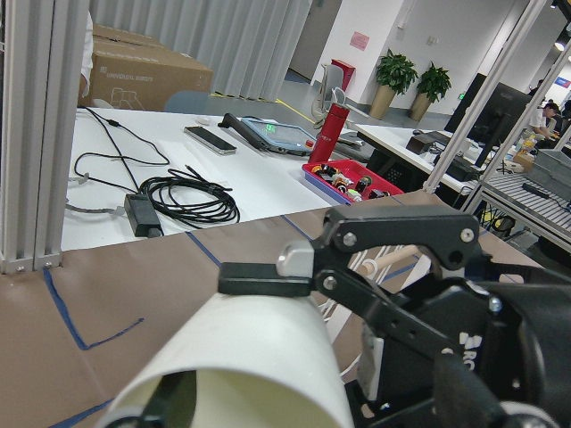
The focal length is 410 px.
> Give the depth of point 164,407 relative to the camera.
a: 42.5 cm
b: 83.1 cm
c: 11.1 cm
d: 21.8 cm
c
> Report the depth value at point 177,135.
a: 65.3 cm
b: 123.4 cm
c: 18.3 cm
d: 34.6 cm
b
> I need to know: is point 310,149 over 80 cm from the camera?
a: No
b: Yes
b
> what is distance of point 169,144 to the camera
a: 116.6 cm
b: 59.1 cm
a
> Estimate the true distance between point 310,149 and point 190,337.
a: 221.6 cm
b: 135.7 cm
b
